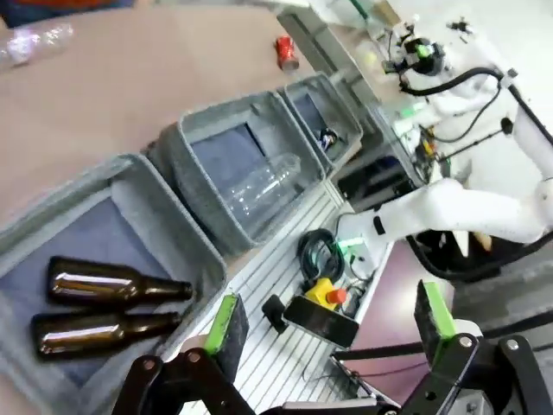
Between the point at (353,198) and the red can at (284,52), the greater distance from the camera belongs to the point at (353,198).
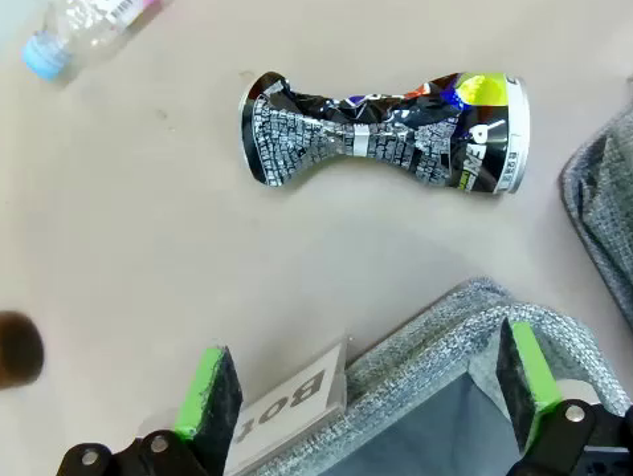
Between the point at (175,119) and the dark crushed can at (388,133), the greater distance from the camera belongs to the point at (175,119).
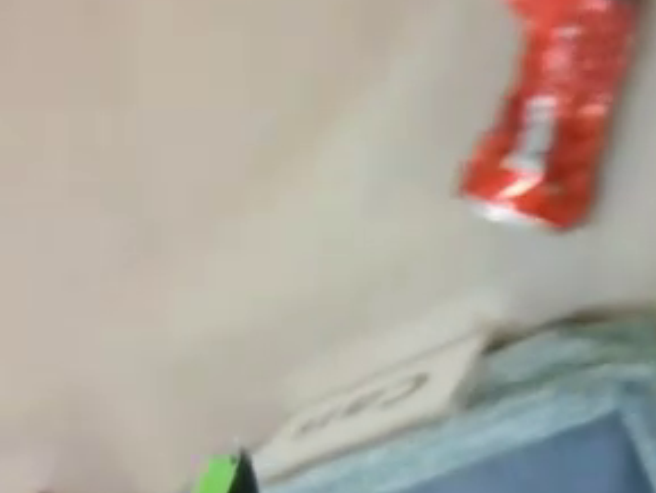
Between the point at (62,148) and the red can at (550,98), the greater distance from the camera belongs to the point at (62,148).
